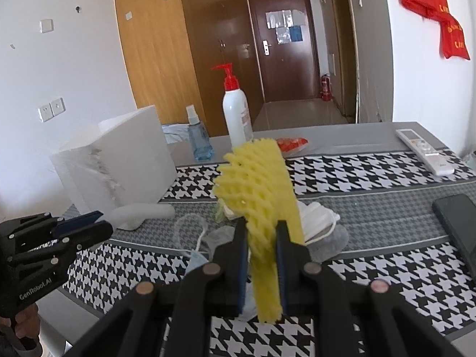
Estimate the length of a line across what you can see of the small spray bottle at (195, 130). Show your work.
True span ≈ 12.5 cm
Endpoints: (187, 106), (206, 160)
Apparent span = sqrt((206 - 187)^2 + (160 - 106)^2) = 57 px
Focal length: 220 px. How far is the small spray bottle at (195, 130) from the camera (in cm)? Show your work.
Distance = focal length * true span / apparent span = 220 * 12.5 / 57 = 48.2 cm
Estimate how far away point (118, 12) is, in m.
1.08
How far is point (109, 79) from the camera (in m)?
1.18
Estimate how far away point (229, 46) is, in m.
2.03
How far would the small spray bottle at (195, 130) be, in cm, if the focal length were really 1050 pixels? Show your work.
Distance = focal length * true span / apparent span = 1050 * 12.5 / 57 = 230.3 cm
